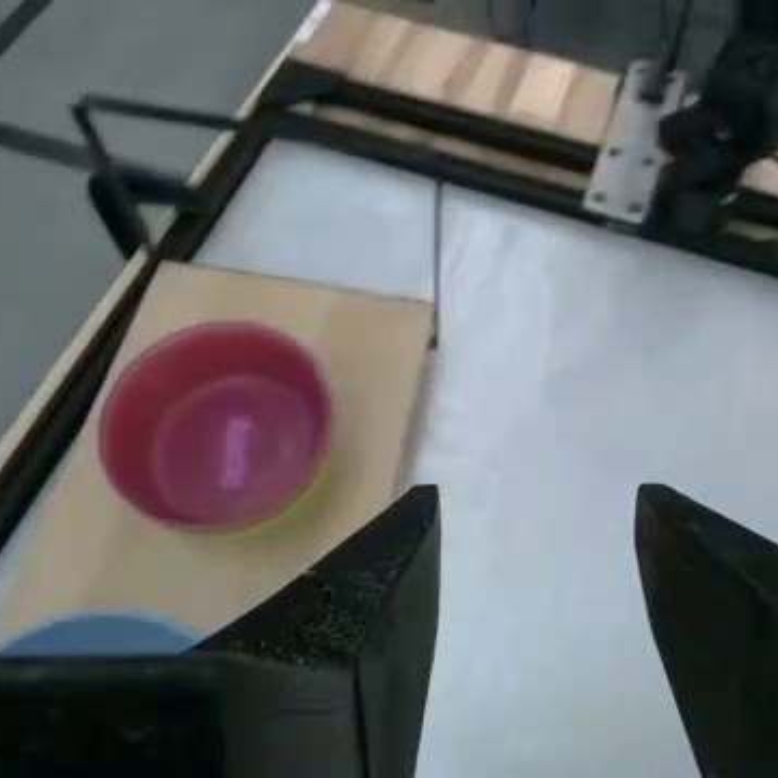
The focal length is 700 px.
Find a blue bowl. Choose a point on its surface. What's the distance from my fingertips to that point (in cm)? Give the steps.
Where the fingertips would meet: at (540, 519), depth ≈ 11.0 cm
Blue bowl: at (102, 634), depth ≈ 31.4 cm
Ahead = object depth − fingertip depth = 31.4 − 11.0 = 20.4 cm
Right of the fingertips ≈ -17.9 cm
Down from the fingertips ≈ 8.8 cm
Distance = √(ahead² + right² + down²) = √(20.4² + (-17.9)² + 8.8²) = 28.5 cm
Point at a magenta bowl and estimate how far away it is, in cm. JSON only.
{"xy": [217, 424], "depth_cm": 41.6}
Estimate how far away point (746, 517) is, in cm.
48.1
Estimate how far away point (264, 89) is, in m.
0.611
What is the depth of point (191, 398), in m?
0.410
